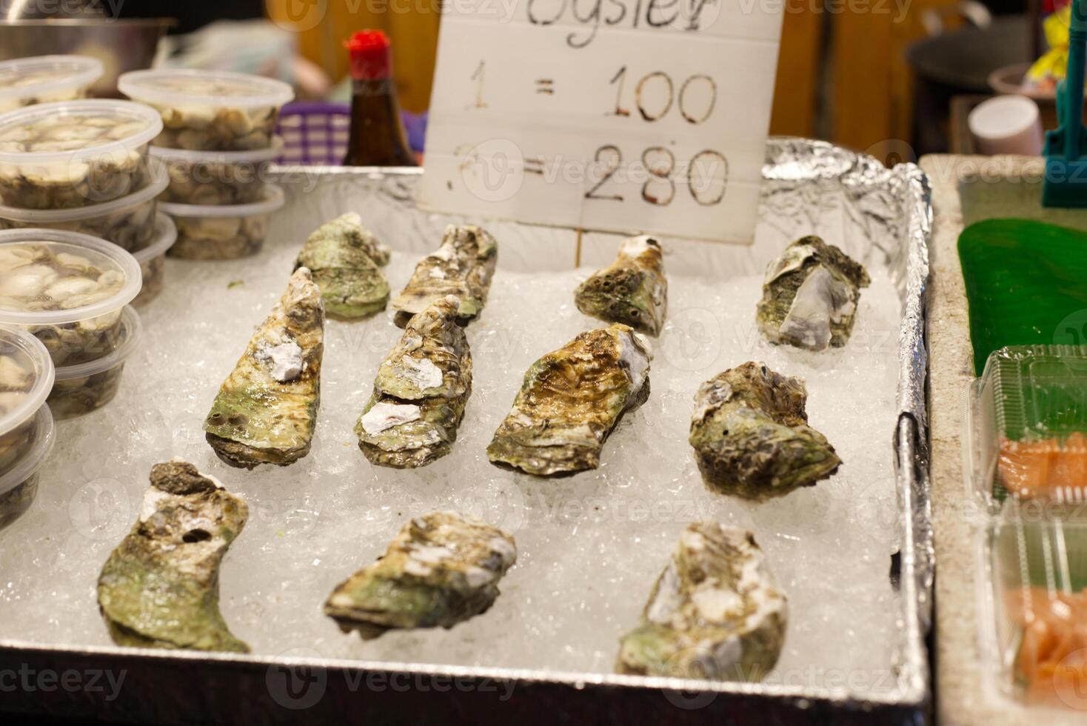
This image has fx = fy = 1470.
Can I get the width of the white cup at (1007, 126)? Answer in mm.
Close to 61mm.
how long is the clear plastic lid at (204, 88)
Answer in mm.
Looks like 125mm.
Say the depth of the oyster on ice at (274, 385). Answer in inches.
Its depth is about 34.4in.
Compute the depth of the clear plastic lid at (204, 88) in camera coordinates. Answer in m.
Close to 1.047m.
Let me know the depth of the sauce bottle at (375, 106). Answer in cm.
It's about 114.4cm away.
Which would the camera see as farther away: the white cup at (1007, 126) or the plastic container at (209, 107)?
The white cup, by depth.
